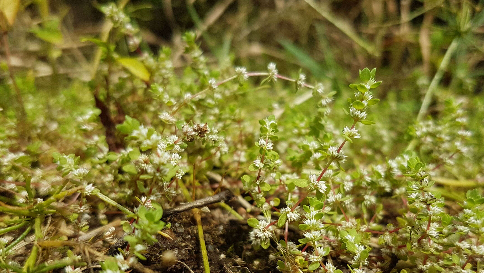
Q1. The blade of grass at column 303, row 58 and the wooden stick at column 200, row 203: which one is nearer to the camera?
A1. The wooden stick.

